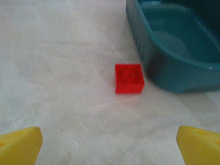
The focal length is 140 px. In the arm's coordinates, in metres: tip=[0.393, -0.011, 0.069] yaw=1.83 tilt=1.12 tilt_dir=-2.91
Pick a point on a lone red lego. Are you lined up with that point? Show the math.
Lone red lego: pixel (129, 78)
Going straight down, the gripper lands at: (106, 149)
Offset right in the picture ≈ 0.025 m
Offset up in the picture ≈ 0.070 m
Picture right, in the arm's axes = (cos(yaw), sin(yaw)) = (cos(1.83), sin(1.83)) = (-0.256, 0.967)
Picture up, in the arm's axes = (-sin(yaw), cos(yaw)) = (-0.967, -0.256)
Move = offset right × picture right + offset up × picture up = 0.025 × (-0.256, 0.967) + 0.070 × (-0.967, -0.256) = (-0.074, 0.006) m
New position = tip + move = (0.393, -0.011) + (-0.074, 0.006) = (0.319, -0.005) m
Distance to move = √((-0.074)² + 0.006²) = 0.074 m
Lined up (within 0.02 m)? 0.074 ≥ 0.02, so no
